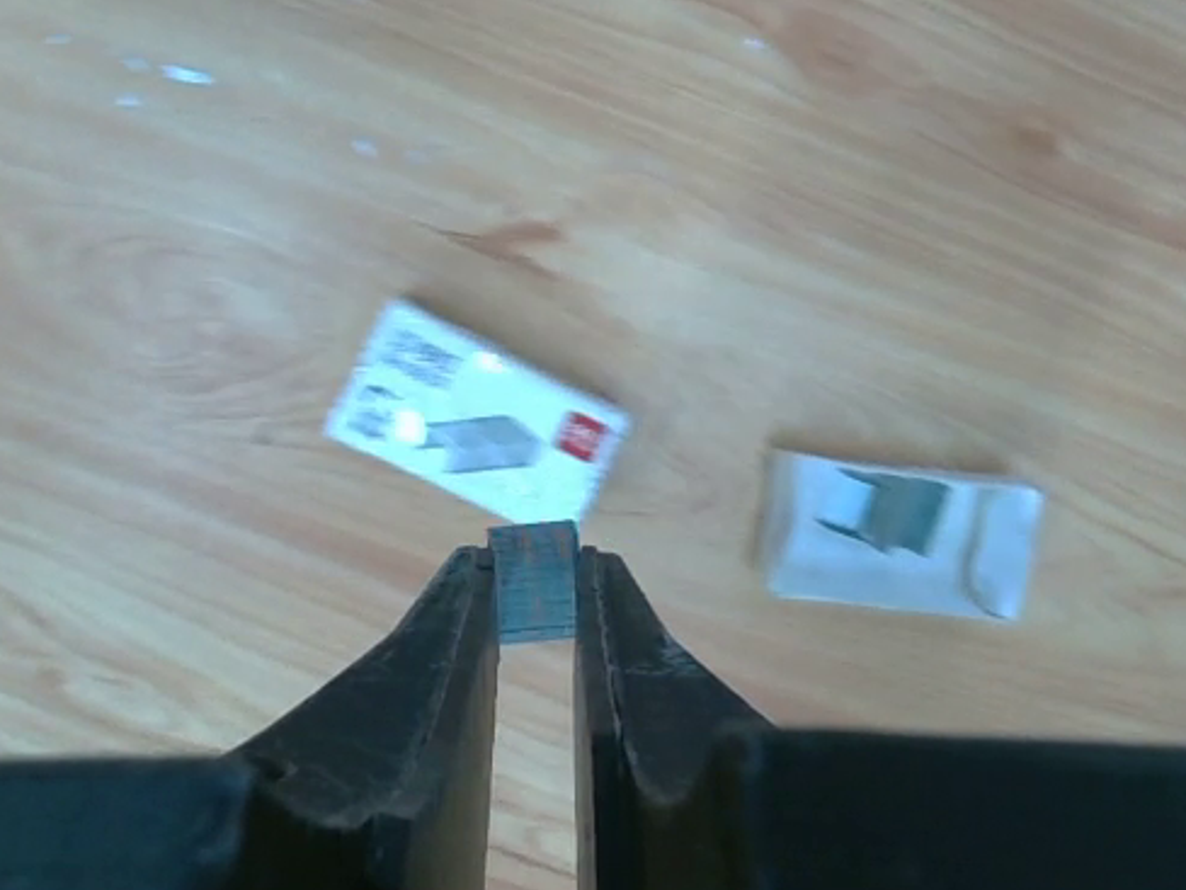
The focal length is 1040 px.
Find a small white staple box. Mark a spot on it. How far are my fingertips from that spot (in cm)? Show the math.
Where the fingertips would meet: pixel (488, 581), depth ≈ 14.9 cm
Small white staple box: pixel (466, 418), depth ≈ 20.7 cm
Ahead = object depth − fingertip depth = 20.7 − 14.9 = 5.8 cm
Right of the fingertips ≈ -0.7 cm
Down from the fingertips ≈ -2.5 cm
Distance = √(ahead² + right² + down²) = √(5.8² + (-0.7)² + (-2.5)²) = 6.4 cm
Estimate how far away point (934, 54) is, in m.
0.213
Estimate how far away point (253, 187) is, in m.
0.216
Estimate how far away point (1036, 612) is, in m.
0.237
